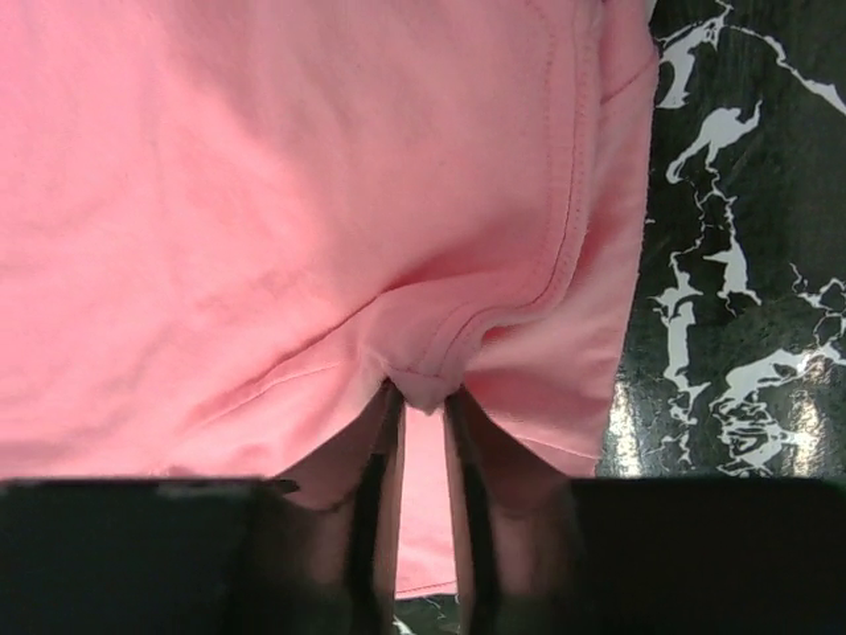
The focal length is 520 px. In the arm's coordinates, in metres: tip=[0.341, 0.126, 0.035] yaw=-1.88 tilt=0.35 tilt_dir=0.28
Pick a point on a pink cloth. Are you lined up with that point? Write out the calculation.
Pink cloth: at (278, 205)
Where the gripper would land: (422, 390)
Offset right in the image ≈ -0.044 m
Offset up in the image ≈ 0.047 m
Image right, in the arm's axes = (cos(yaw), sin(yaw)) = (cos(-1.88), sin(-1.88)) = (-0.304, -0.953)
Image up, in the arm's axes = (-sin(yaw), cos(yaw)) = (0.953, -0.304)
Move = offset right · image right + offset up · image up = -0.044 · (-0.304, -0.953) + 0.047 · (0.953, -0.304) = (0.058, 0.028) m
Goal = tip + move = (0.341, 0.126) + (0.058, 0.028) = (0.399, 0.154) m
Length of the move = √(0.058² + 0.028²) = 0.064 m
Lined up (within 0.02 m)? 0.064 ≥ 0.02, so no
